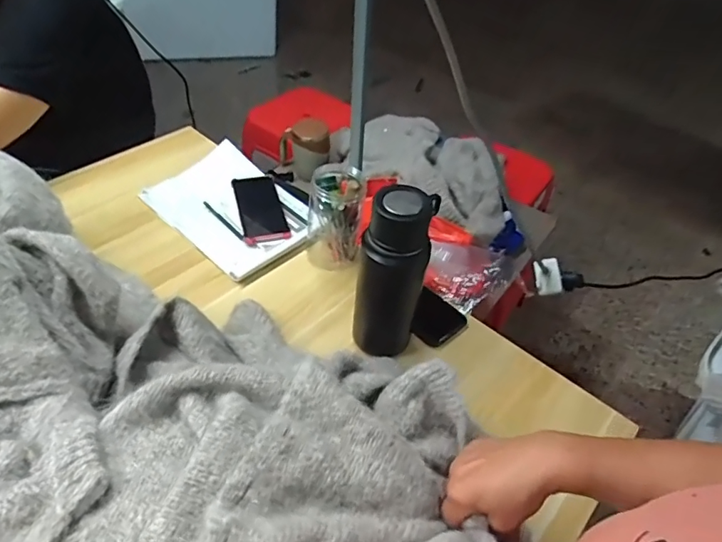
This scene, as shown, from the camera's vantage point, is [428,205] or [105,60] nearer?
[428,205]

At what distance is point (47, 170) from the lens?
0.92m

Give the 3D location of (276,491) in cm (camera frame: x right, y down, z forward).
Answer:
(-6.4, 16.6, 37.5)

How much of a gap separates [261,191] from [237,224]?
87 millimetres

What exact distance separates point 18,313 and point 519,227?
109.0cm

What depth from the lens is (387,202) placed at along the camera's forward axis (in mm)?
546

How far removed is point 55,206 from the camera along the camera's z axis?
0.65 metres

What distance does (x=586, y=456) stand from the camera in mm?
399

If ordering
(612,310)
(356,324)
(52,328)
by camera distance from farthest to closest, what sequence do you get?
1. (612,310)
2. (356,324)
3. (52,328)

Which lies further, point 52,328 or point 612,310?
point 612,310

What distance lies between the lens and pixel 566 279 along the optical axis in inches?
31.86

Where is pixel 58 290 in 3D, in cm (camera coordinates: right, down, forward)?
(-33.2, 2.2, 53.9)

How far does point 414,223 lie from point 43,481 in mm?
405

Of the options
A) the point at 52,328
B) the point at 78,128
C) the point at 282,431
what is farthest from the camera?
the point at 78,128

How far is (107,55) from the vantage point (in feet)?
3.21

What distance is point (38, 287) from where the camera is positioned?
1.769 ft

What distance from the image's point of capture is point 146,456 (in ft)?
1.31

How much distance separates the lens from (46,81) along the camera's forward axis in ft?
2.91

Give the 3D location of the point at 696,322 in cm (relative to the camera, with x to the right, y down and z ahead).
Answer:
(111.2, 17.1, 167.4)

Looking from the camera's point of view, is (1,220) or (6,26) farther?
(6,26)

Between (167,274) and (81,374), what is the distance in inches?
11.45

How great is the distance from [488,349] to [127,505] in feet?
1.64

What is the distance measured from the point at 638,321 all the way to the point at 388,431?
4.994ft
